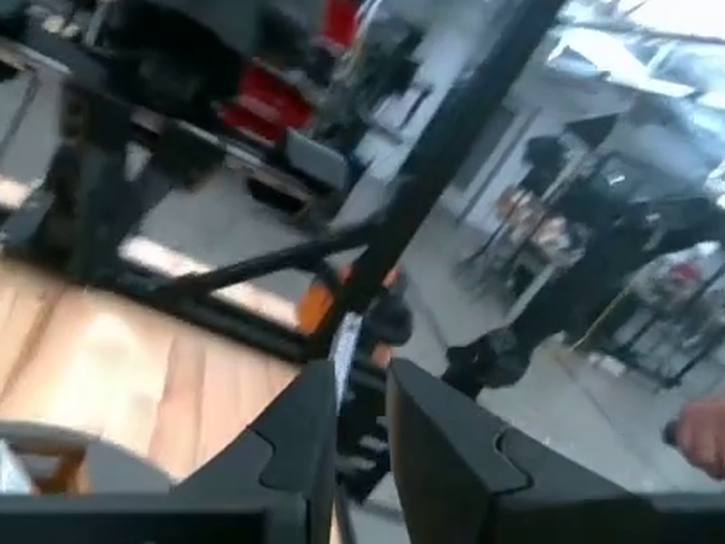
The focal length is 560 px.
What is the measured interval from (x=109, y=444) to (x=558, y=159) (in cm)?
513.9

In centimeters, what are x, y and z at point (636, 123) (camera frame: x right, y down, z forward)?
(225.7, -122.9, 488.3)

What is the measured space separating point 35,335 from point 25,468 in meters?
0.214

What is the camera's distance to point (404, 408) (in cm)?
9.0

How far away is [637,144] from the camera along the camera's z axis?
4.912 meters

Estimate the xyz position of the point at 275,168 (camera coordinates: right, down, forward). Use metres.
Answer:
(-0.043, -0.050, 0.272)

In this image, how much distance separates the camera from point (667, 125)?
15.803 feet

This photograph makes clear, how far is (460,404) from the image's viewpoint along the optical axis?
84 millimetres

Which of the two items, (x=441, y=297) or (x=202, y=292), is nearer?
(x=202, y=292)

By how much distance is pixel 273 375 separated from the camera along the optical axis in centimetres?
72.0

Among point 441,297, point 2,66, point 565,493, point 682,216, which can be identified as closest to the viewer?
point 565,493

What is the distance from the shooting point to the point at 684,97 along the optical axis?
4.719m

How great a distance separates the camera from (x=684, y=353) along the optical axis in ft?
15.388

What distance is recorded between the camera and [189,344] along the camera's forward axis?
66.9cm

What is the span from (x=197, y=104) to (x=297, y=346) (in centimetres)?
57.5

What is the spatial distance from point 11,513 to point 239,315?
2.448 feet

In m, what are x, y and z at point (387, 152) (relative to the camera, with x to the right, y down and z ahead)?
(0.183, -0.920, 4.405)

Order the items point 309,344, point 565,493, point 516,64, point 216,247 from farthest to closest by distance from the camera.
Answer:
point 216,247, point 309,344, point 516,64, point 565,493

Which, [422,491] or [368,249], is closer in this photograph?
[422,491]

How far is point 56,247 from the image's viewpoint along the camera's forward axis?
24.61 inches

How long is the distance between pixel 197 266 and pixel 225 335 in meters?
0.167

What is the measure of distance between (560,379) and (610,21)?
2.862 meters

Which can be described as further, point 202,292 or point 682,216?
point 202,292
